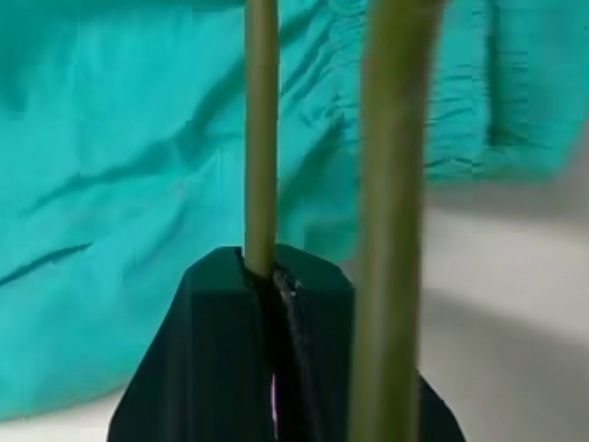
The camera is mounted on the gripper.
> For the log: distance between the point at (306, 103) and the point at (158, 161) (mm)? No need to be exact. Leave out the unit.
34
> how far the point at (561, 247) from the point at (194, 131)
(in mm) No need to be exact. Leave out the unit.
72
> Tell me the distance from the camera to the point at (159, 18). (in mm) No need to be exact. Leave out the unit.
152
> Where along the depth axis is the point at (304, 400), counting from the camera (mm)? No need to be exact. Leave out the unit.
67
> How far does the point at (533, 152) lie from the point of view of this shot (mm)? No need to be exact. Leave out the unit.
121
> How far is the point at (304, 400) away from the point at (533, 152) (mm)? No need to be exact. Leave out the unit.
73
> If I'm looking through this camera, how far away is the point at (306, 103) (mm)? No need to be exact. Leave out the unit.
139
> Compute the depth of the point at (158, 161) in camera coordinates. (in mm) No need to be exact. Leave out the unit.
146
